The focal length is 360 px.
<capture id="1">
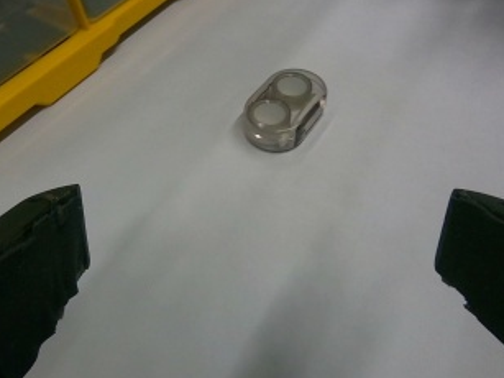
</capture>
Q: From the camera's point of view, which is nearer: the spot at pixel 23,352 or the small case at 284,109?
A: The spot at pixel 23,352 is closer to the camera.
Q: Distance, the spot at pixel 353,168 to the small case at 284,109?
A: The distance is about 5.6 cm.
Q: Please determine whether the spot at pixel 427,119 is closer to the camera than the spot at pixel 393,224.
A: no
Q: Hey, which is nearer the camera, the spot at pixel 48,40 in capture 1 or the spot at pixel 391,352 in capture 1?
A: It's the spot at pixel 391,352 in capture 1.
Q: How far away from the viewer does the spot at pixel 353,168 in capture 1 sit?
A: Depth: 22.3 cm.
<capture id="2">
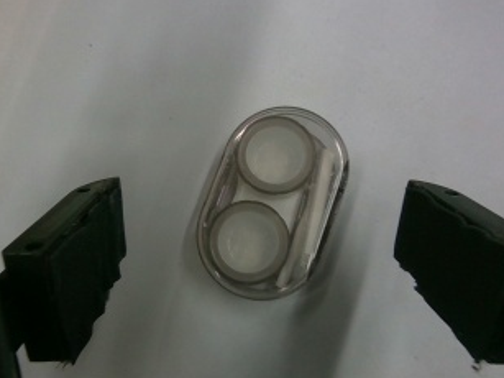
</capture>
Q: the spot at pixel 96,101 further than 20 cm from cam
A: no
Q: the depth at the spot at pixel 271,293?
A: About 11.3 cm from the camera.
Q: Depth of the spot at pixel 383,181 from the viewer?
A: That's 13.4 cm.
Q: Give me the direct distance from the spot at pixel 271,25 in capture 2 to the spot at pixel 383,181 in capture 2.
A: Just about 7.7 cm.
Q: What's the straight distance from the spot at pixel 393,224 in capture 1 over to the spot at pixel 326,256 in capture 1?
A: My estimate is 4.4 cm.
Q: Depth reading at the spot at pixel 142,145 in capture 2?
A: Approximately 13.9 cm.
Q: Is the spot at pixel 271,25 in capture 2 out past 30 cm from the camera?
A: no
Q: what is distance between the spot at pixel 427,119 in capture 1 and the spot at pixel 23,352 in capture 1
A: 25.6 cm
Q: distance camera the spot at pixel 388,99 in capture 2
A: Estimated at 14.0 cm.
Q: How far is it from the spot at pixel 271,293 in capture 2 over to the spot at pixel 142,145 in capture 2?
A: My estimate is 7.5 cm.
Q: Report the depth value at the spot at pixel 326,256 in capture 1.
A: Approximately 19.1 cm.
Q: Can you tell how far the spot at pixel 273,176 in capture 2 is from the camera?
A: The spot at pixel 273,176 in capture 2 sits about 11.8 cm away.
